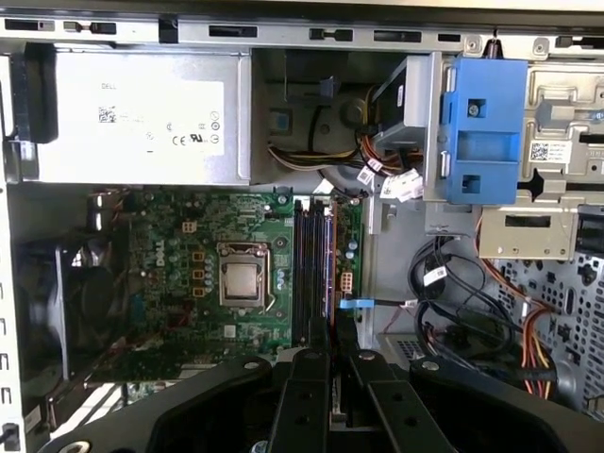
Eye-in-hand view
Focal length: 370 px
which nearer the spot at pixel (315, 216) or the spot at pixel (192, 27): the spot at pixel (192, 27)
shallower of the green board at (180, 275) and the spot at pixel (409, 30): the spot at pixel (409, 30)
the spot at pixel (213, 420) depth value: 96 millimeters
front-most of the spot at pixel (513, 48), the spot at pixel (158, 245): the spot at pixel (513, 48)
distance camera to the spot at pixel (389, 271): 399 millimeters
